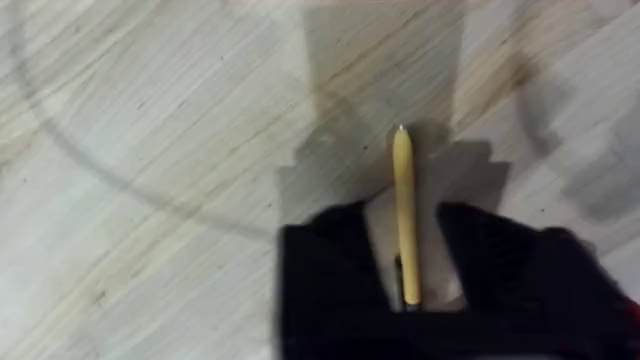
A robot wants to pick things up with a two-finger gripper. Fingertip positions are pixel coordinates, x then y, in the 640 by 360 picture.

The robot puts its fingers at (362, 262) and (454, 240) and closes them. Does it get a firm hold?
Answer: Yes

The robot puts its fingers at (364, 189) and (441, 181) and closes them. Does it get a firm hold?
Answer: Yes

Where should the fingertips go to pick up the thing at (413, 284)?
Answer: [[373, 243], [441, 226]]

